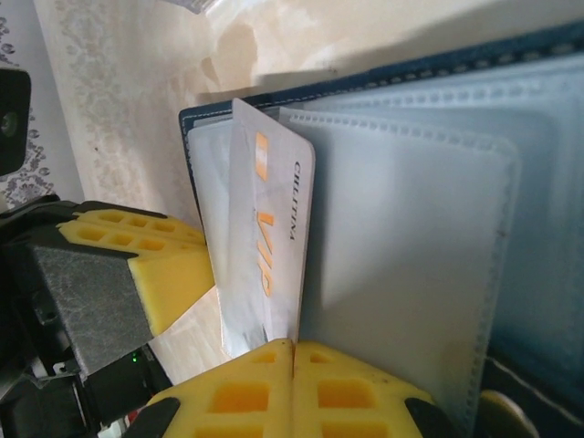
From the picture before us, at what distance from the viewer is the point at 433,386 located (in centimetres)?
6.4

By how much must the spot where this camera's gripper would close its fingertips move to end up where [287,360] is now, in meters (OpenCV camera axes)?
(-0.002, -0.005, -0.016)

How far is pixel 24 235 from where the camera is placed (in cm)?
13.7

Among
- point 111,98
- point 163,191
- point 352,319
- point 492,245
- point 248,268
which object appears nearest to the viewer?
point 492,245

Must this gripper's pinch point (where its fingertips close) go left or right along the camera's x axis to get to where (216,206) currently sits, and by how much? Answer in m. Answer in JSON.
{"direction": "left", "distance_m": 0.028}

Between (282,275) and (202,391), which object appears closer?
(202,391)

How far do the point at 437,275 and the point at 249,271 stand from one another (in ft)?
0.21

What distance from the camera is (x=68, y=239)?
0.14 metres

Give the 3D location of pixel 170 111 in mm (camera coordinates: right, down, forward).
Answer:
(-60, -55, 176)

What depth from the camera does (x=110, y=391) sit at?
14.94 inches

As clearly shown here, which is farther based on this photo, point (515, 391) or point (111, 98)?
point (111, 98)

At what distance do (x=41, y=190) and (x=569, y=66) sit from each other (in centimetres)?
68.7

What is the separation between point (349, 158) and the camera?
0.242 ft

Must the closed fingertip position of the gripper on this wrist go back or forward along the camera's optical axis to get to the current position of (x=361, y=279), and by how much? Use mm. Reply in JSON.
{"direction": "back", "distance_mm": 17}

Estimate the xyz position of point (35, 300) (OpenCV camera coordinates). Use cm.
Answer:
(-9.9, 3.0, 13.7)

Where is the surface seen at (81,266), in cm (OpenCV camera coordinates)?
(-7.7, 1.6, 13.0)

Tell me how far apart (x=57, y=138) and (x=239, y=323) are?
0.59 m

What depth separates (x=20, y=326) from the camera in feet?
0.46

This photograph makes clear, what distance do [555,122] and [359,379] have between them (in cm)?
5.4

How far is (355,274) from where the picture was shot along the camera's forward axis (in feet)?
0.25

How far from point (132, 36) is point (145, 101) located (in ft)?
0.11

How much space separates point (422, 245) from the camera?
0.205 ft

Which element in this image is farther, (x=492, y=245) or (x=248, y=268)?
(x=248, y=268)

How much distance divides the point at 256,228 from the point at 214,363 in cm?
15.4

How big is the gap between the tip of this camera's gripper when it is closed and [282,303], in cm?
1.5

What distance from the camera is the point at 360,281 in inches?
2.99

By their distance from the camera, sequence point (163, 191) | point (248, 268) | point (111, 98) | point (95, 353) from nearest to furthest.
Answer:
point (248, 268) → point (95, 353) → point (163, 191) → point (111, 98)
